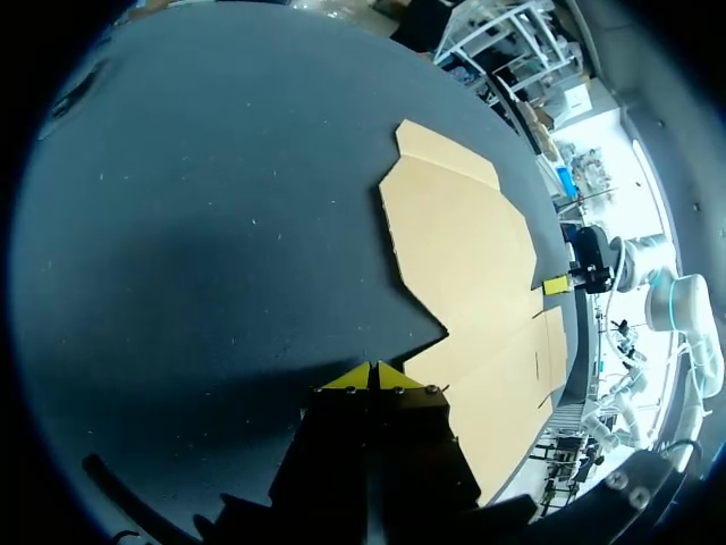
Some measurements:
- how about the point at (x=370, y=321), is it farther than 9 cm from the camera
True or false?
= true
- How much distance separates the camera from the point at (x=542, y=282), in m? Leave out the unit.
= 0.316
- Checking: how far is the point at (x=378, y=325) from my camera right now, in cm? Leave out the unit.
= 13.0
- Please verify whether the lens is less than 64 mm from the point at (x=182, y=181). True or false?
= false
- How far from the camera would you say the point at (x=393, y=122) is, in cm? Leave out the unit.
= 17.7
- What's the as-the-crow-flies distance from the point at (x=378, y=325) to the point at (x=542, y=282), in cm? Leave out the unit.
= 32.9
